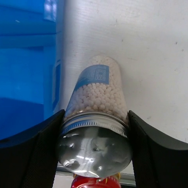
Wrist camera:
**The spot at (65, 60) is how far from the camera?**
25.1 centimetres.

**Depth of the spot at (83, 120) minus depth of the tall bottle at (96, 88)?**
-3.7 centimetres.

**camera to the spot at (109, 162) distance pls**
10.8 centimetres.

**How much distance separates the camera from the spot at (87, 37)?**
23.1 centimetres.

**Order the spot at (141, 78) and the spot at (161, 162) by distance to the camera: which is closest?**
The spot at (161, 162).

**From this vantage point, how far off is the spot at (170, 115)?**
28.8 centimetres.

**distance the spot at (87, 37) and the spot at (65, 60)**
5.1 centimetres.

